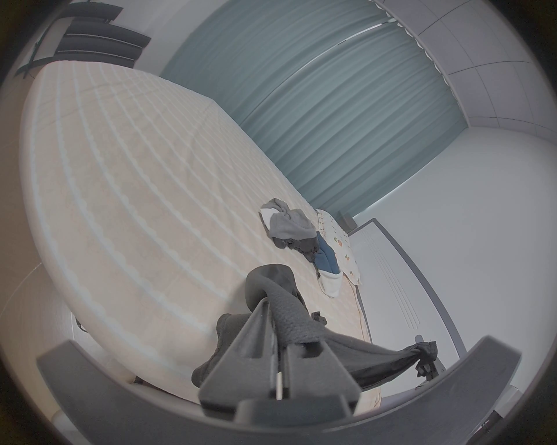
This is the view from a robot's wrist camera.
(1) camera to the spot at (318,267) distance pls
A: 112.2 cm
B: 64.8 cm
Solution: B
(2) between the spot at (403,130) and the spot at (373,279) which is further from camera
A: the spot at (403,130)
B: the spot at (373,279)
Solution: A
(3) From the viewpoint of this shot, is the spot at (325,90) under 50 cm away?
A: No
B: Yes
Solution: A
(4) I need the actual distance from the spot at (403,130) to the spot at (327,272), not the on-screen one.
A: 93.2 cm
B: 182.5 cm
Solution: B
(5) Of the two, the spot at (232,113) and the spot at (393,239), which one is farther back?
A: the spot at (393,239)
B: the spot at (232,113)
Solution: B
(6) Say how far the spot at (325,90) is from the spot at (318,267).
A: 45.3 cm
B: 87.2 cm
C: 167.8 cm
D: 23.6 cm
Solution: C
